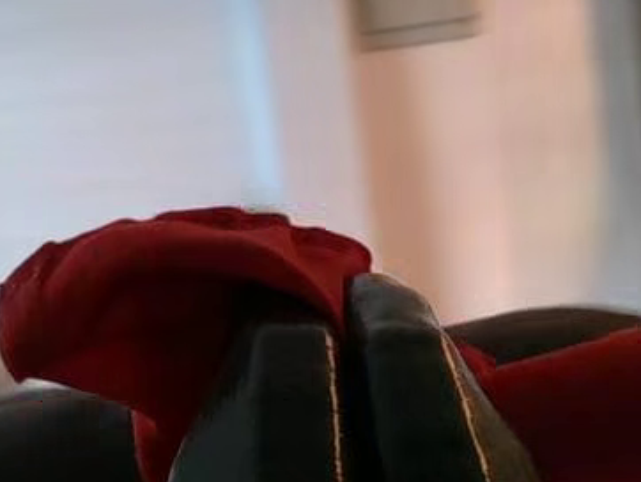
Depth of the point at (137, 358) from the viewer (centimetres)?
The camera is 9 centimeters from the point at (137, 358).
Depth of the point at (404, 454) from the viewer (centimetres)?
The camera is 6 centimeters from the point at (404, 454).
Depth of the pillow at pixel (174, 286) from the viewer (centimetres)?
The camera is 9 centimeters from the pillow at pixel (174, 286).
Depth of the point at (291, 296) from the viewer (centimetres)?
The camera is 9 centimeters from the point at (291, 296).
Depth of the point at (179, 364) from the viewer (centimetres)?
The camera is 9 centimeters from the point at (179, 364).
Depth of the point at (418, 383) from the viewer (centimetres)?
The camera is 7 centimeters from the point at (418, 383).
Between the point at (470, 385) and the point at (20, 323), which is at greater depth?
The point at (20, 323) is further away.
